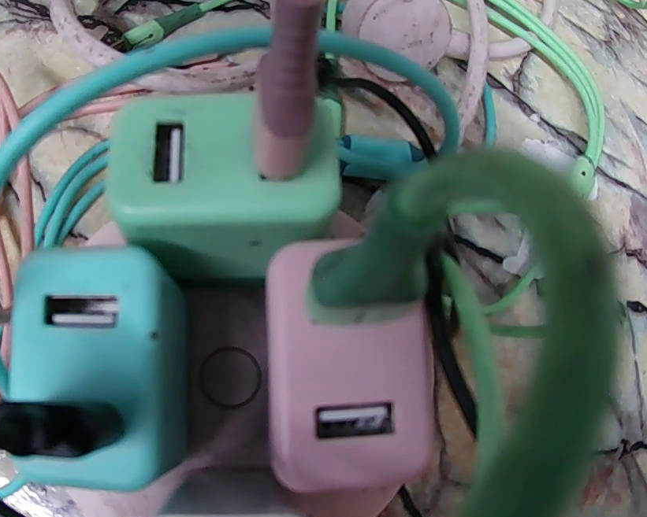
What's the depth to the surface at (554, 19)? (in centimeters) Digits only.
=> 20.5
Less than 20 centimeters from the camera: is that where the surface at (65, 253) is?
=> Yes
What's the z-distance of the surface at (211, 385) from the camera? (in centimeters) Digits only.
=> 11.2
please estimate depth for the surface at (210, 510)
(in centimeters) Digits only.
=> 6.9
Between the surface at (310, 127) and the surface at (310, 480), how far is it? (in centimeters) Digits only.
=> 5.3
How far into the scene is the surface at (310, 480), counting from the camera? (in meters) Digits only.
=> 0.075
